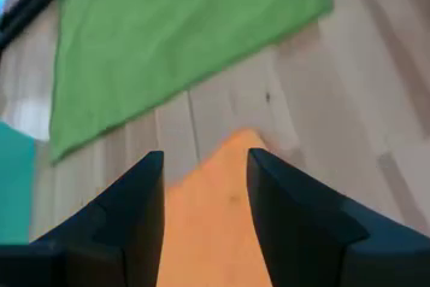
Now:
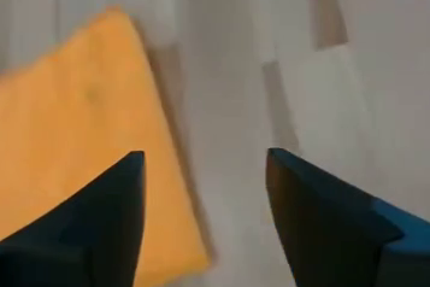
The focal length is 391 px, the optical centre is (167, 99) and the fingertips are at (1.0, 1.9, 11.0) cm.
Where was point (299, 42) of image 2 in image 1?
[406, 133]
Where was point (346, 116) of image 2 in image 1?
out of view
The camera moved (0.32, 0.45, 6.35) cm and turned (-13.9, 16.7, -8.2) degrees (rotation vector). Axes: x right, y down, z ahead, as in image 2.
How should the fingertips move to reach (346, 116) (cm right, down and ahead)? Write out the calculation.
In image 1: out of view, so can't triangulate
Depth: about 18.0 cm
Right of the camera = (x - centre x) * depth / focal length = (346 - 167) * 18.0 / 391 = 8.2 cm
Down from the camera = (y - centre y) * depth / focal length = (116 - 99) * 18.0 / 391 = 0.8 cm
From the fingertips = (right, down, depth) - fingertips = (8.2, 0.8, 18.0) - (1.0, 1.9, 11.0) = (7.2, -1.1, 7.0) cm
Would closing now pinch that exact spot? no
